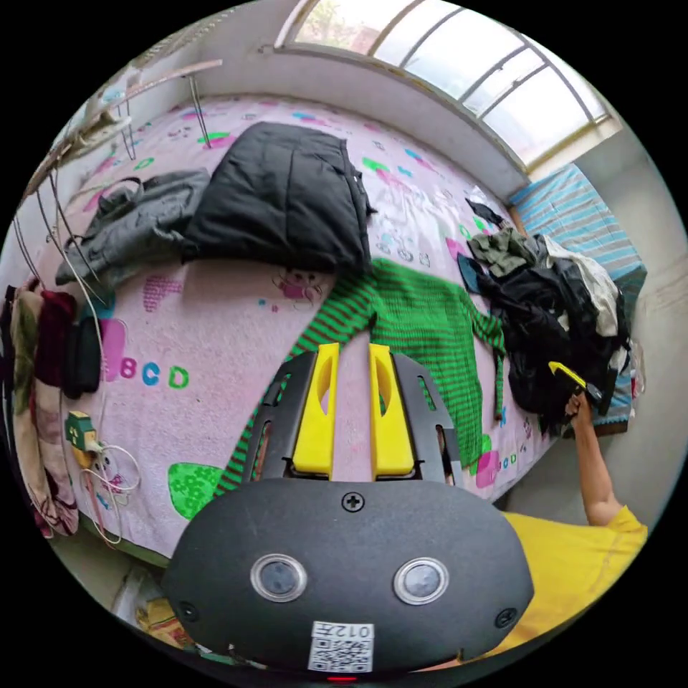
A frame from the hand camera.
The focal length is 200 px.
Q: Depth of the spot at (375,226) from the viewer (centimetres)? Round it.
A: 51 cm
Q: Depth of the spot at (276,360) from the viewer (centimetres)? Round it.
A: 34 cm
Q: Depth of the spot at (401,283) from the viewer (centimetres)? Round it.
A: 44 cm
Q: Depth of the spot at (316,178) from the viewer (centimetres)? Round it.
A: 34 cm
Q: Depth of the spot at (355,406) from the viewer (centimetres)? Round it.
A: 37 cm
Q: Depth of the spot at (411,291) from the viewer (centimetres)? Round it.
A: 45 cm
